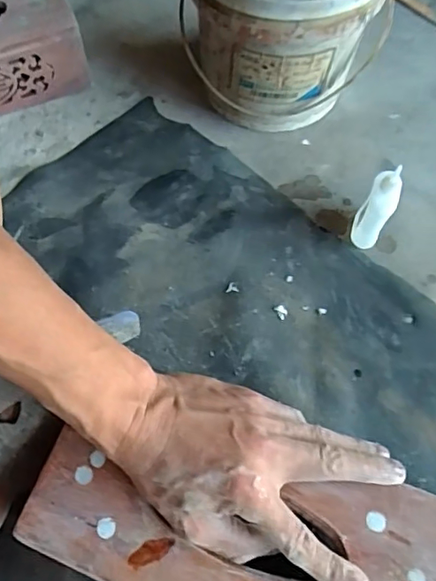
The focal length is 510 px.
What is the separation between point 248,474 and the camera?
300 mm

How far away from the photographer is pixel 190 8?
0.615m

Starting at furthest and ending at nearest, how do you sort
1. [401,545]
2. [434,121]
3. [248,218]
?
[434,121] → [248,218] → [401,545]

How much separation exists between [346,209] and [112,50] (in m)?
0.368

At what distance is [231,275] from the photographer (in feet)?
1.621

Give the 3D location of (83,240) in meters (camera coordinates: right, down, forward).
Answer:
(-0.135, -0.051, 0.501)

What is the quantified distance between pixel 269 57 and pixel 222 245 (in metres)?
0.187

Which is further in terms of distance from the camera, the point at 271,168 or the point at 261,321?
the point at 271,168

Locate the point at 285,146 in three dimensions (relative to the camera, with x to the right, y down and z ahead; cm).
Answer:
(7.6, -16.5, 58.4)

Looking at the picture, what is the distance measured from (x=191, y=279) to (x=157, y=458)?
21.5cm

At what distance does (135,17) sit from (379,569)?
67.2 centimetres

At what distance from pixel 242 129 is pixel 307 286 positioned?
0.208 metres

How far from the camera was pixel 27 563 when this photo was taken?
396 millimetres

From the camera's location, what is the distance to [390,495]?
1.141ft

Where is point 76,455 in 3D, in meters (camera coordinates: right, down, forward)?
(-0.096, 0.110, 0.346)

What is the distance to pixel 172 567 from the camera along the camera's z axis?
32.5 centimetres

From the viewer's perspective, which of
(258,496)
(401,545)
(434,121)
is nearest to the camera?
(258,496)

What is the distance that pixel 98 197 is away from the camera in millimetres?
541

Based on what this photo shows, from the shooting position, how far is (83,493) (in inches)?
13.26

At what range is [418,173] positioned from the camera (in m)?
0.566

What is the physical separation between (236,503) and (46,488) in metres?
0.127

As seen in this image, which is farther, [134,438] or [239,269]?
[239,269]

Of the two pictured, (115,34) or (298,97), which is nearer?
(298,97)
